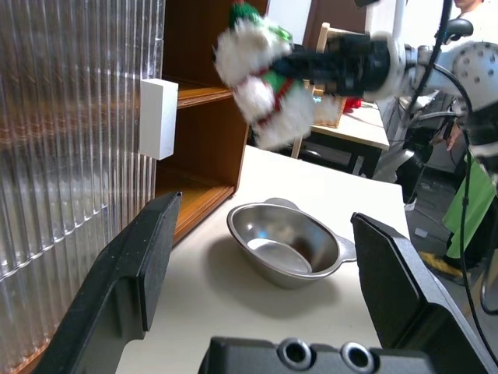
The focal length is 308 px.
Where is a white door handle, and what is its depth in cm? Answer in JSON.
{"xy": [158, 118], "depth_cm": 20.5}
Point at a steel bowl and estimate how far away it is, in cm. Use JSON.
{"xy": [288, 245], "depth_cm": 40.1}
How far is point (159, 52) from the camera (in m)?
0.209
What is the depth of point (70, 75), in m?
0.153
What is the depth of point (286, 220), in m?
0.403
